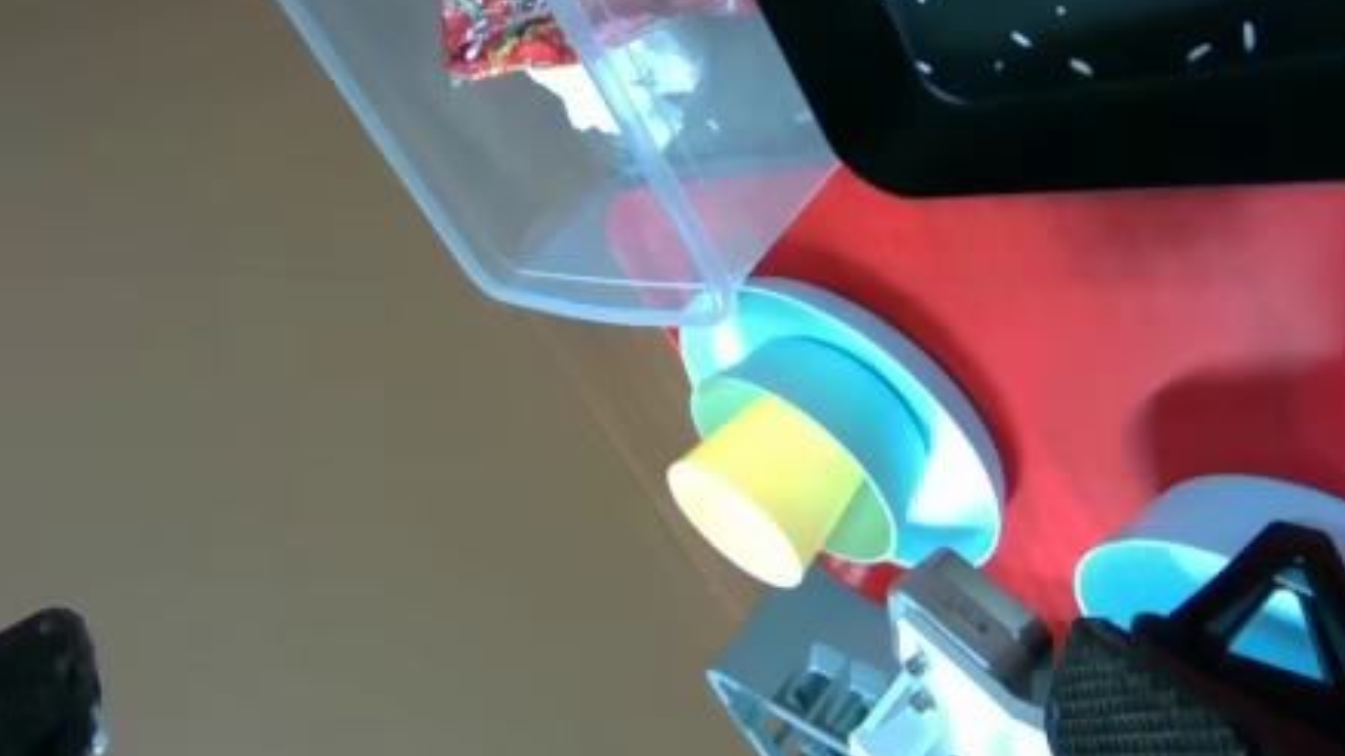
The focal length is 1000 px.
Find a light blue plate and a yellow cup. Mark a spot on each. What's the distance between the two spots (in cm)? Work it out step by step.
Light blue plate: at (953, 514), depth ≈ 46.6 cm
Yellow cup: at (769, 477), depth ≈ 43.3 cm
Difference across the image ≈ 9.6 cm
Depth difference = 46.6 - 43.3 = 3.3 cm
Distance = √(difference across the image² + depth difference²) = √(9.6² + 3.3²) = 10.2 cm
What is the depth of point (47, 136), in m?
0.578
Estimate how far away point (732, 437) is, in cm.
44.9
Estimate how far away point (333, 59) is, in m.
0.418
